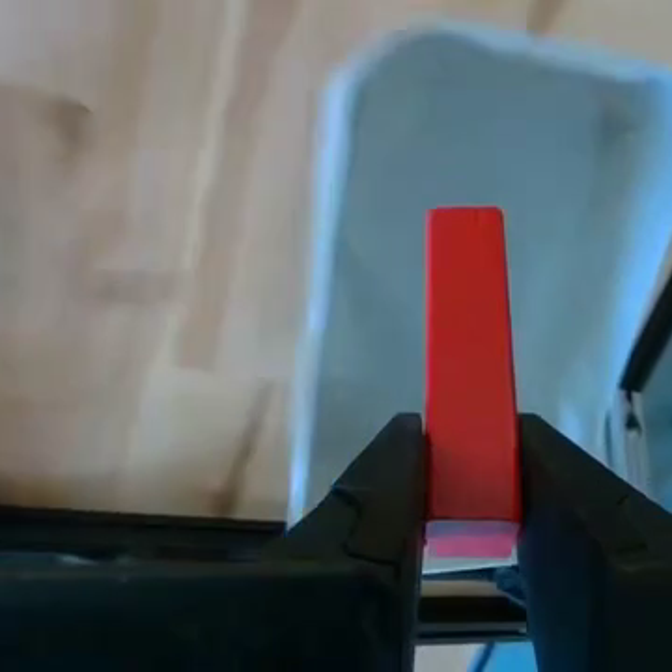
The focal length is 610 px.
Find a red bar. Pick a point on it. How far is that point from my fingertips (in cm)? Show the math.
Where the fingertips would meet: pixel (467, 447), depth: about 11.0 cm
Red bar: pixel (473, 336), depth: about 10.1 cm
Ahead = object depth - fingertip depth = 10.1 - 11.0 = -0.9 cm
Right of the fingertips: about 0.0 cm
Down from the fingertips: about -2.0 cm
Straight-line distance = sqrt(ahead^2 + right^2 + down^2) = sqrt((-0.9)^2 + 0.0^2 + (-2.0)^2) = 2.2 cm
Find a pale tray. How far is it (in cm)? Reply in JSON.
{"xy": [596, 206], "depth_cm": 28.7}
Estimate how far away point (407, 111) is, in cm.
24.5
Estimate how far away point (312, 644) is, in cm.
3.6
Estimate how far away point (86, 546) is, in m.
0.29
